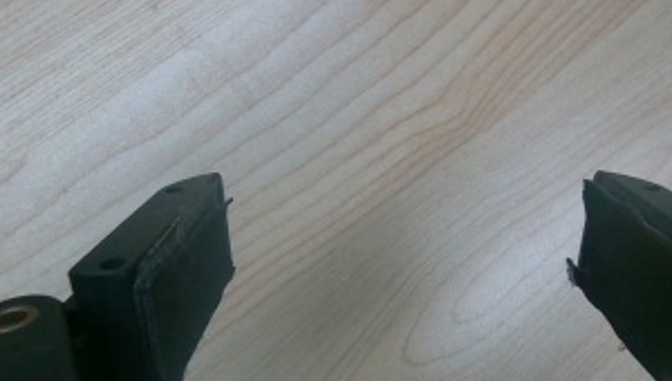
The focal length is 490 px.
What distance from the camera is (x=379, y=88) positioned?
17.5cm

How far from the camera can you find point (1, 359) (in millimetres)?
64

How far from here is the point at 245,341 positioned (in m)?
0.161

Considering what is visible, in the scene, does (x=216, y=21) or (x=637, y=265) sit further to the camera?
(x=216, y=21)

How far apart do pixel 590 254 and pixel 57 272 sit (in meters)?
0.158

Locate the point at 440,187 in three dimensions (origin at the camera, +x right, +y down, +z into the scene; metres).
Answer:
(0.037, -0.001, 0.170)

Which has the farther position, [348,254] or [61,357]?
[348,254]

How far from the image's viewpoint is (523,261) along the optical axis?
0.167 metres

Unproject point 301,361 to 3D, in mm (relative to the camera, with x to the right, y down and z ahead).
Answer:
(-11, 57, 160)

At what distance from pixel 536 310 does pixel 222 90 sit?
134 mm

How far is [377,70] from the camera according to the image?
17.6 cm

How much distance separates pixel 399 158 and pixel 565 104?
6.6cm

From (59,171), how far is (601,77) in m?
0.195

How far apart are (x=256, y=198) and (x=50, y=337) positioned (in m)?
0.103

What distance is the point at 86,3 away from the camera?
0.176 meters

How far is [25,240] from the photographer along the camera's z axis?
0.538 ft

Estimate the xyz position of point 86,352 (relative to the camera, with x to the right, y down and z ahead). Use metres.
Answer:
(-0.037, 0.024, 0.074)

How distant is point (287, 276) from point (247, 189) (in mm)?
33

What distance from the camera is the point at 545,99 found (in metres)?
0.176

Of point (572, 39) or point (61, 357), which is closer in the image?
point (61, 357)

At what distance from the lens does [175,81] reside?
174 mm
